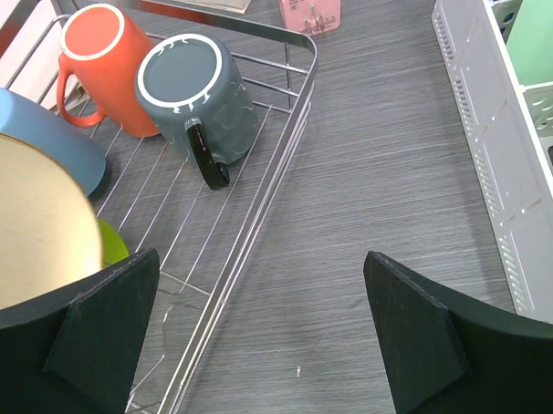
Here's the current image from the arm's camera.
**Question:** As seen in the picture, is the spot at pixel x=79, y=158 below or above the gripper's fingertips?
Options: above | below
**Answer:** above

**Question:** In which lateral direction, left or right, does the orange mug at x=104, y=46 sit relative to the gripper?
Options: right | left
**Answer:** left

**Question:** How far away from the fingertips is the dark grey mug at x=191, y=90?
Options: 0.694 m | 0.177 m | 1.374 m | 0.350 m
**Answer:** 0.177 m

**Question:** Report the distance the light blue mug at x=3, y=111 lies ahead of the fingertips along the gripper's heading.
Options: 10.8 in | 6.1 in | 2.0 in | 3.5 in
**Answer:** 6.1 in

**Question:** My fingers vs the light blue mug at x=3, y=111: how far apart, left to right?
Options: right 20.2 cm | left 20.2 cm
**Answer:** left 20.2 cm

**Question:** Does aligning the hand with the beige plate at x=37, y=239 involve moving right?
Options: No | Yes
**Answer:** No

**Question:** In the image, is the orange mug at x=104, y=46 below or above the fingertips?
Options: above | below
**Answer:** above

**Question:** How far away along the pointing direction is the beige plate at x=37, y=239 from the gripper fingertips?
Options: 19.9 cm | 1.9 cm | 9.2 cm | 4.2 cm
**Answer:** 4.2 cm

